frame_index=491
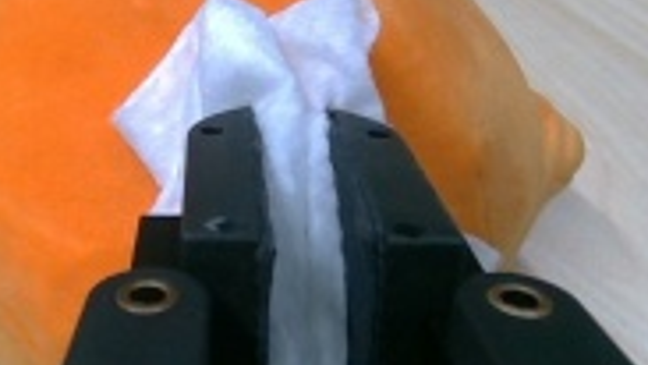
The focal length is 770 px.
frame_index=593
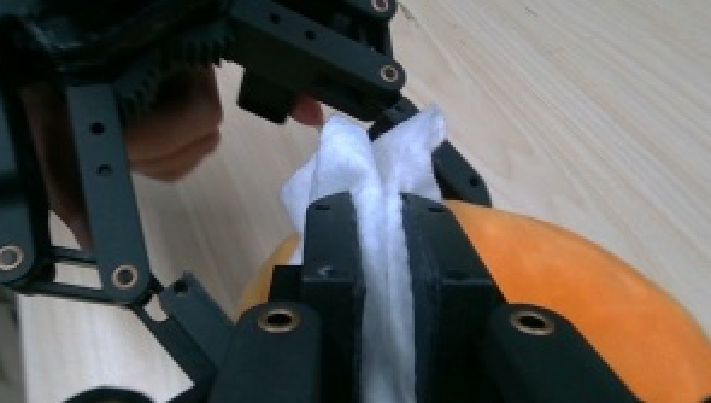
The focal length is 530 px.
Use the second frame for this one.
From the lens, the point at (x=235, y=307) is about 21.9 cm away.
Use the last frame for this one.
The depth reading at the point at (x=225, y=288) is 22.5 cm.
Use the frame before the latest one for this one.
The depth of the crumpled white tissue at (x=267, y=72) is 10.1 cm.
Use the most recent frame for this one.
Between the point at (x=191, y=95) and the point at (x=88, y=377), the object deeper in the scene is the point at (x=88, y=377).
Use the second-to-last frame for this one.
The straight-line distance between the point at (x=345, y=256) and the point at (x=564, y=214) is 12.8 cm.
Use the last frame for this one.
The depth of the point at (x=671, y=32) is 36.0 cm.
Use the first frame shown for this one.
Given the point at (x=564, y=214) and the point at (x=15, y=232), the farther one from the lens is the point at (x=564, y=214).
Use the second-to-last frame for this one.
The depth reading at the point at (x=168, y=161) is 10.4 cm.
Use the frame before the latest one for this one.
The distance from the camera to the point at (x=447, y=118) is 12.7 cm.
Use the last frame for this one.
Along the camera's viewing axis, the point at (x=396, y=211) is 8.6 cm out.
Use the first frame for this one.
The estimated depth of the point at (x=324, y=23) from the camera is 11.5 cm.
